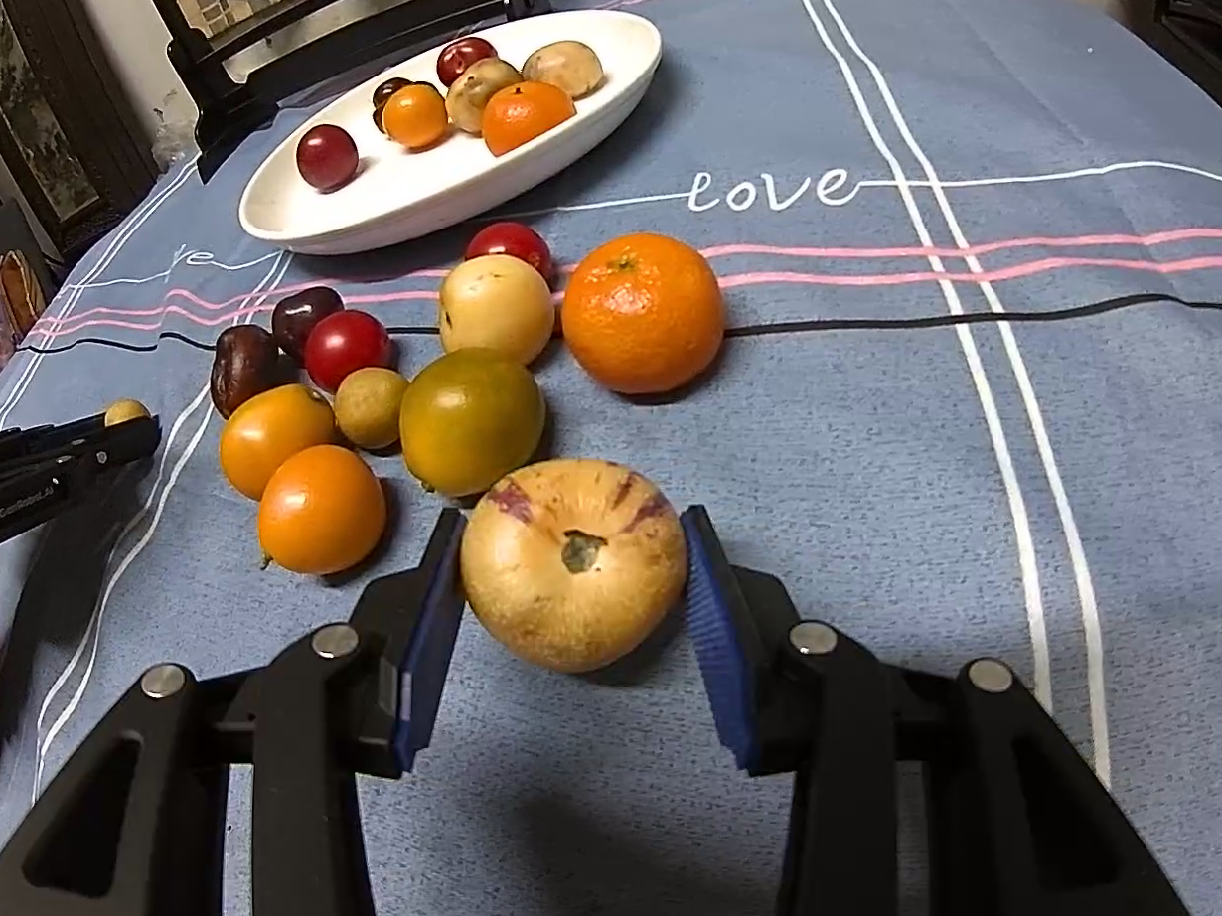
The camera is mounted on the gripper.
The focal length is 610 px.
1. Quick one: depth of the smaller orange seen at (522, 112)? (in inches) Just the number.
10
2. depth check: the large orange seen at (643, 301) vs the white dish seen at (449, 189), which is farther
white dish
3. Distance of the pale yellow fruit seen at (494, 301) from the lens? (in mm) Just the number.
176
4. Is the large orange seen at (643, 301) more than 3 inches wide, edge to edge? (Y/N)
N.
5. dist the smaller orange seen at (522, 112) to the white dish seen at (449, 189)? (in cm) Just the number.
6
